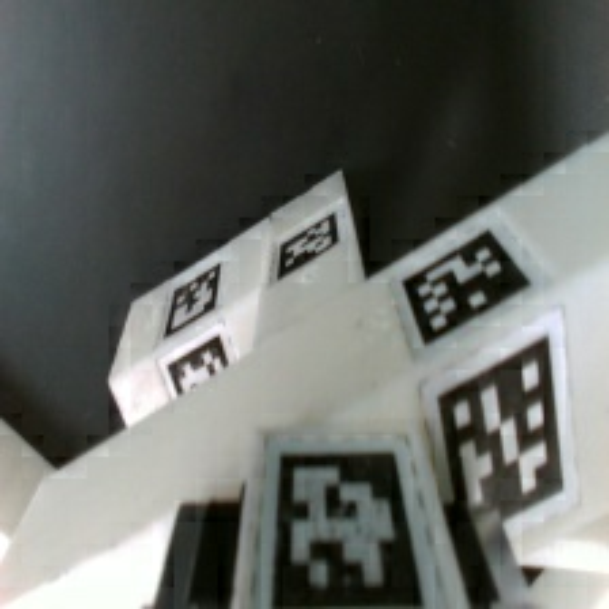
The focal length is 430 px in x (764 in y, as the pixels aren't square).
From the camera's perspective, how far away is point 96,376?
18.8cm

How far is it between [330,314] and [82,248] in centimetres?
12.0

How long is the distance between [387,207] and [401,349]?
0.08 m

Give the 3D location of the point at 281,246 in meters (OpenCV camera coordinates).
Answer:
(-0.009, -0.010, 0.135)

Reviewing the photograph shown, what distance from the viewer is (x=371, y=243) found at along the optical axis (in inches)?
6.85

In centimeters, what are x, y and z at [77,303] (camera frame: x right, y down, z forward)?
(-9.7, 0.1, 18.1)

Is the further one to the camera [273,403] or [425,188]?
[425,188]

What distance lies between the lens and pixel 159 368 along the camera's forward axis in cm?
14.1

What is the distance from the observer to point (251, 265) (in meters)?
0.14

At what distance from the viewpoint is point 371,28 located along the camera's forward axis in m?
0.16

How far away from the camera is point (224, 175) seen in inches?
6.64

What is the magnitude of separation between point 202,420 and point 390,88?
0.10 metres

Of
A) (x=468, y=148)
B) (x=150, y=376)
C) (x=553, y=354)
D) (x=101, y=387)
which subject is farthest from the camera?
(x=101, y=387)

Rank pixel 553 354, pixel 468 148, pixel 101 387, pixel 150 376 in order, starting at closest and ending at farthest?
pixel 553 354, pixel 150 376, pixel 468 148, pixel 101 387

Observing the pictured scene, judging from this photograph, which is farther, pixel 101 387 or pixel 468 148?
pixel 101 387

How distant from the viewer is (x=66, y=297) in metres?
0.18

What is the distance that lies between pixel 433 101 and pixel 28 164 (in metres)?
0.16

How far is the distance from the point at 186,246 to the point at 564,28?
0.492 ft

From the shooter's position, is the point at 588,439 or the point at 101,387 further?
the point at 101,387

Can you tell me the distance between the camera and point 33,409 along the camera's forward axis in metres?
0.19

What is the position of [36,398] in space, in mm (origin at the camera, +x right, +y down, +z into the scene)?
(-120, 25, 190)

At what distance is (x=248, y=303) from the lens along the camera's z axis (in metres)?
0.14

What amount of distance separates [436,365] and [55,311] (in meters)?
0.16
